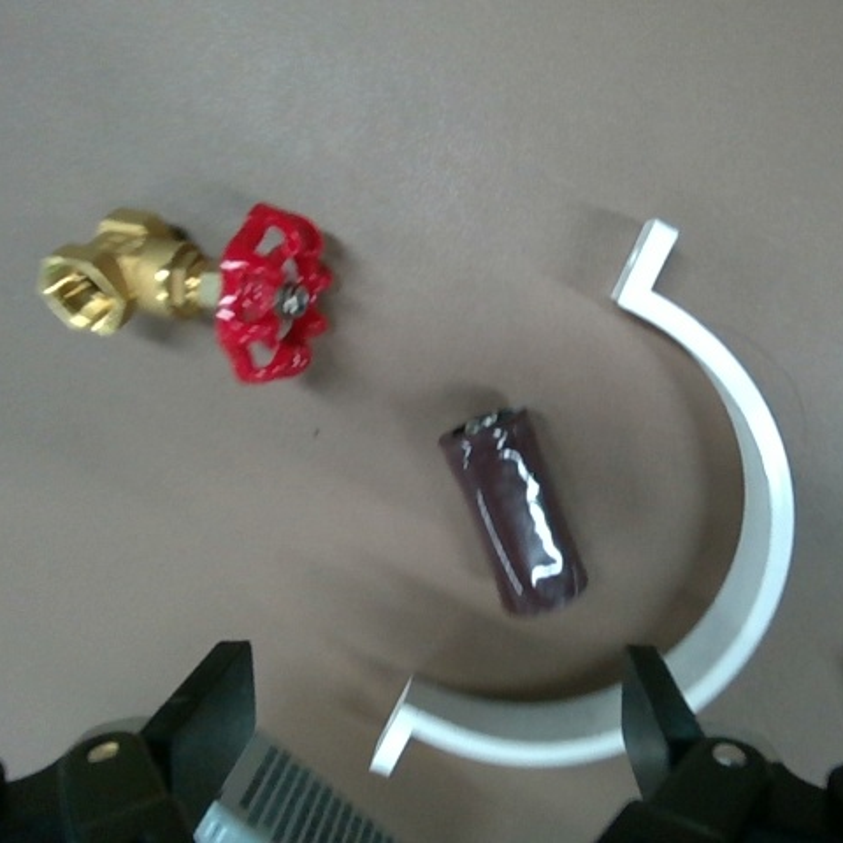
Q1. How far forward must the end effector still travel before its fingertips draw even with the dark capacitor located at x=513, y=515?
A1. Around 5.1 centimetres forward.

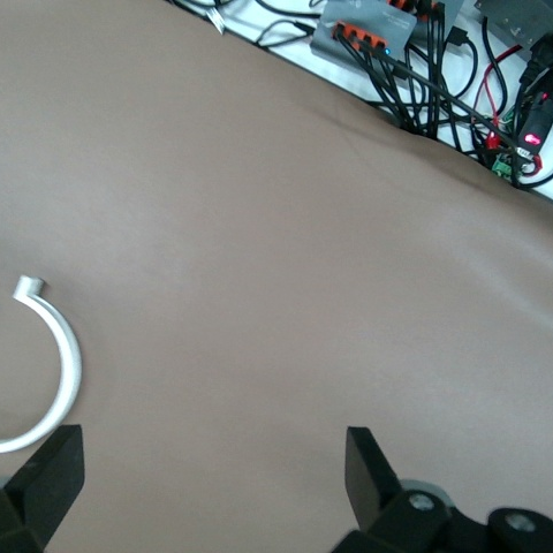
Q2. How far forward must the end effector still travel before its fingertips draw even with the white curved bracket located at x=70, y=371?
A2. Around 27.6 centimetres forward.

